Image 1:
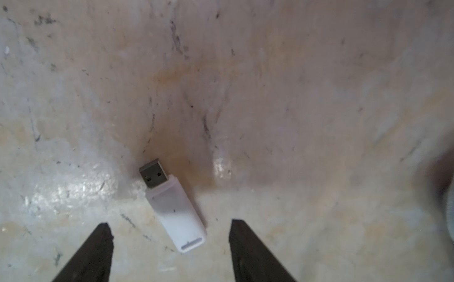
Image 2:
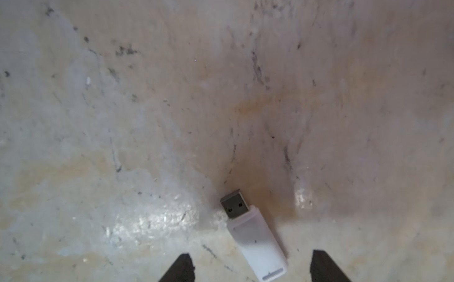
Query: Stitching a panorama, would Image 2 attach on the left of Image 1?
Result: Yes
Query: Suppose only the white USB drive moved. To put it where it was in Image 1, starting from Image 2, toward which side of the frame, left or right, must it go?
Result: Left
